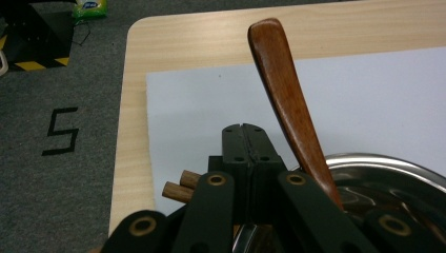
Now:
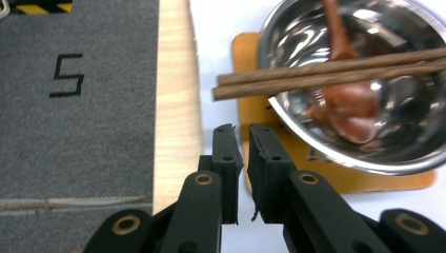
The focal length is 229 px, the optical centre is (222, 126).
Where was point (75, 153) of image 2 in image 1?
[66, 217]
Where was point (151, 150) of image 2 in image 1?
hidden
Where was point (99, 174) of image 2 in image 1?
[91, 240]
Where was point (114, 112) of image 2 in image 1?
[108, 168]
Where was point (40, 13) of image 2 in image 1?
[38, 68]
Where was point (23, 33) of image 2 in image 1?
[20, 89]
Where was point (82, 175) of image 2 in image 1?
[73, 242]
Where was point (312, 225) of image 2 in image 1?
on the gripper
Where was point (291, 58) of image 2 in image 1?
hidden
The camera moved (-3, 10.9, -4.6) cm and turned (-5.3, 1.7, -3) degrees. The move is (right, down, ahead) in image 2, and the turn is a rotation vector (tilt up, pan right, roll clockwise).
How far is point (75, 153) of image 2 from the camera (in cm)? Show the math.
In image 1: (66, 217)
Lens distortion: small
With the camera's turn undone = (66, 217) rotated by (5.3, -1.7, 3) degrees = (57, 187)
Shift in y = 187 - 153 = 34 px
Pixels from centre = 187 - 126 = 61 px
Depth = (focal length * move down - pixels from centre * move ahead) / shift = (229 * 10.9 - 61 * (-4.6)) / 34 = (2496.1 - (-280.6)) / 34 = 2776.7 / 34 = 81.7 cm
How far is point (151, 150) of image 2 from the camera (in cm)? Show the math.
In image 1: hidden, so can't triangulate
Depth by eye: about 82.6 cm
